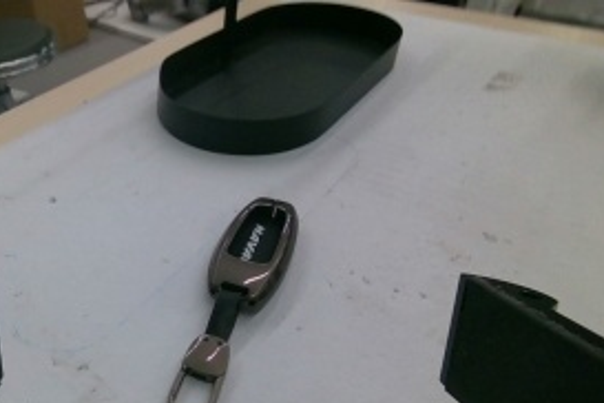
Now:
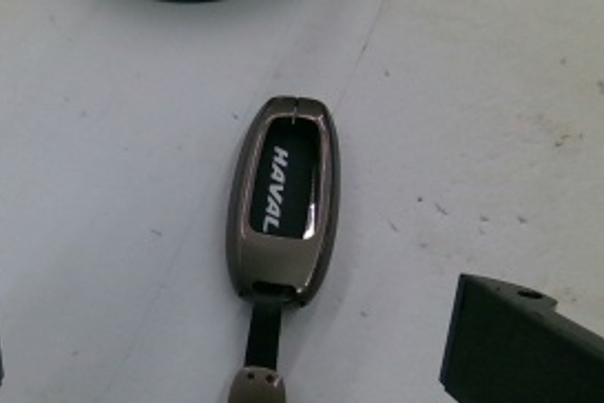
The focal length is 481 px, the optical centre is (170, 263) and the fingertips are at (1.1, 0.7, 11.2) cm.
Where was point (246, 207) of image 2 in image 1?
[227, 243]
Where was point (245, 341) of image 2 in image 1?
[208, 320]
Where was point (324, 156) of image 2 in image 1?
[285, 225]
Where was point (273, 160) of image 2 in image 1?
[253, 229]
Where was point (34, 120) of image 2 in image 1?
[104, 192]
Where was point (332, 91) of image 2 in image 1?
[303, 209]
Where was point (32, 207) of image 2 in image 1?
[85, 233]
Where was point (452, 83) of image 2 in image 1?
[385, 217]
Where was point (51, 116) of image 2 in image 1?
[116, 191]
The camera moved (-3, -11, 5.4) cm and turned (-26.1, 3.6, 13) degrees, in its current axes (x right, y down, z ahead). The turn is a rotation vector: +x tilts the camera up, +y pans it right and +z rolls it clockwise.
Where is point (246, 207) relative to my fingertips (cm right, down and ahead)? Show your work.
Same point in image 1: (227, 243)
Lens distortion: small
Without the rotation = (227, 243) rotated by (26.1, -3.6, -13) degrees = (168, -6)
Parallax in y = -6 - 207 = -213 px
Pixels from centre = -6 - 263 = -269 px
Depth = (focal length * move down - pixels from centre * move ahead) / parallax = (481 * (-11) - (-269) * 5.4) / (-213) = (-5291 - (-1452.6)) / (-213) = -3838.4 / (-213) = 18.0 cm
Right of the camera = (x - centre x) * depth / focal length = (246 - 170) * 18.0 / 481 = 2.8 cm
Down from the camera = (y - centre y) * depth / focal length = (207 - 263) * 18.0 / 481 = -2.1 cm
From the fingertips = (right, down, depth) - fingertips = (2.8, -2.1, 18.0) - (1.1, 0.7, 11.2) = (1.7, -2.8, 6.8) cm
Between the fingers? no
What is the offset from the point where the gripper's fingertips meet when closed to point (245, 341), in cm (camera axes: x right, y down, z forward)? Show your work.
Same point in image 1: (208, 320)
Lens distortion: small
Without the rotation = (208, 320) rotated by (26.1, -3.6, -13) degrees = (165, 89)
Parallax in y = 89 - 341 = -252 px
Pixels from centre = 89 - 263 = -174 px
Depth = (focal length * move down - pixels from centre * move ahead) / parallax = (481 * (-11) - (-174) * 5.4) / (-252) = (-5291 - (-939.6)) / (-252) = -4351.4 / (-252) = 17.3 cm
Right of the camera = (x - centre x) * depth / focal length = (245 - 170) * 17.3 / 481 = 2.7 cm
Down from the camera = (y - centre y) * depth / focal length = (341 - 263) * 17.3 / 481 = 2.8 cm
From the fingertips = (right, down, depth) - fingertips = (2.7, 2.8, 17.3) - (1.1, 0.7, 11.2) = (1.6, 2.1, 6.1) cm
Between the fingers? no
